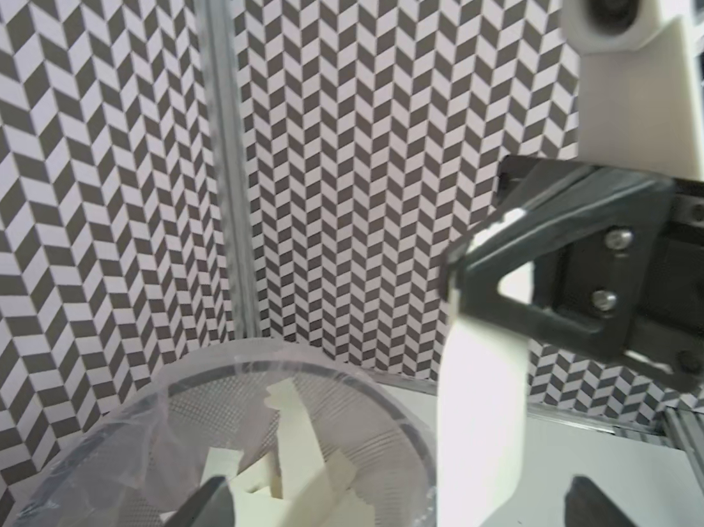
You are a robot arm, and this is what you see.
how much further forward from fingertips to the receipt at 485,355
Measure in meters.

0.056 m.

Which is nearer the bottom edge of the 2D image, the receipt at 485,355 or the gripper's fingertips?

The gripper's fingertips.

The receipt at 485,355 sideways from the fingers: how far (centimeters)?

3.8 cm to the right.

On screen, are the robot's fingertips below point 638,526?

No.

